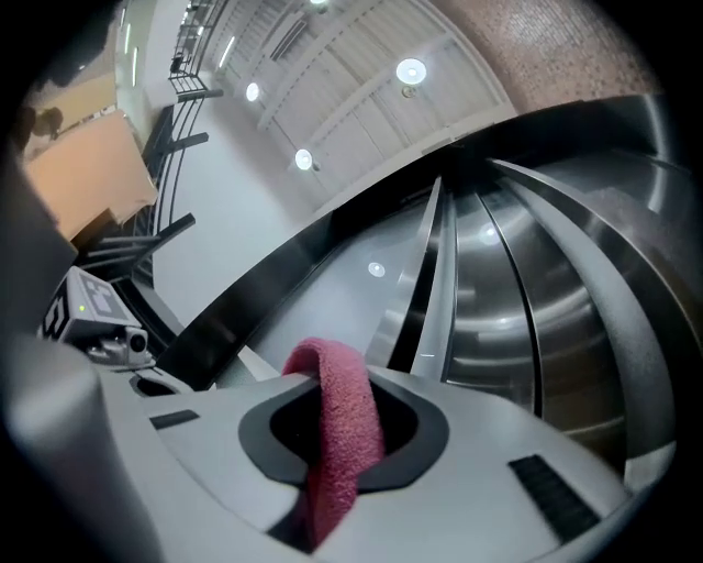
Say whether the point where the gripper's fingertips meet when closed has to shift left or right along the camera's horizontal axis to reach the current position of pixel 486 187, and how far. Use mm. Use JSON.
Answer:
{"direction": "right", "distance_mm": 533}

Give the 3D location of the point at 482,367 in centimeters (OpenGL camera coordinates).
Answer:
(13.5, -8.9, -13.3)

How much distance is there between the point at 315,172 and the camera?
13.909ft

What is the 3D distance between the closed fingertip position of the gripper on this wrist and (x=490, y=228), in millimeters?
405

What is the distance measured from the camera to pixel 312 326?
0.442 m

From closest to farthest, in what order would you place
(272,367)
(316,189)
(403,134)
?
1. (272,367)
2. (403,134)
3. (316,189)

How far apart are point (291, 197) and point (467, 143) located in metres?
4.974

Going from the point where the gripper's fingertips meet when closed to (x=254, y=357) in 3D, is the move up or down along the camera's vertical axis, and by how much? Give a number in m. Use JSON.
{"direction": "down", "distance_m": 0.202}

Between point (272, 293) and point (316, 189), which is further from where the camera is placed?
point (316, 189)

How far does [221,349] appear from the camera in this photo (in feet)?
1.920

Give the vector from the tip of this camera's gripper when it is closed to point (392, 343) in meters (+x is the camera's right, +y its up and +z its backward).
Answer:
(0.042, 0.000, -0.027)

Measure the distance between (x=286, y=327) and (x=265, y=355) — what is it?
4.58 inches

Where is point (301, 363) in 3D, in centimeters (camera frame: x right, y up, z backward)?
(-3.2, -5.3, -9.9)

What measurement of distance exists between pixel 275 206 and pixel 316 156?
70.82 inches

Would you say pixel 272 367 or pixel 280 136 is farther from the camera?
pixel 280 136

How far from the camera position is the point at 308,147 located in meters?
3.803

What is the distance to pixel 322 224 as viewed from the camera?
1149 mm

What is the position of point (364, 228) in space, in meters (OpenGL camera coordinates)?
(0.091, 0.370, -1.129)

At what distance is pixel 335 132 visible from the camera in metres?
3.343

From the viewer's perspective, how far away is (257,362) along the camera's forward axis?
0.444 metres

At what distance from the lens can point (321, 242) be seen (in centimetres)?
111.1

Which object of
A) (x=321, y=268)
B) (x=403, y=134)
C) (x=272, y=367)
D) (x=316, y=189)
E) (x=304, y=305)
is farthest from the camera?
(x=316, y=189)

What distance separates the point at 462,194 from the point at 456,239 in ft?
1.272

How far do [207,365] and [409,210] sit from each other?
122.5 centimetres

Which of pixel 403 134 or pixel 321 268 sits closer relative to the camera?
pixel 321 268

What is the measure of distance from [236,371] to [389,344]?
0.608 meters

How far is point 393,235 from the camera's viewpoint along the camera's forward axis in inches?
25.57
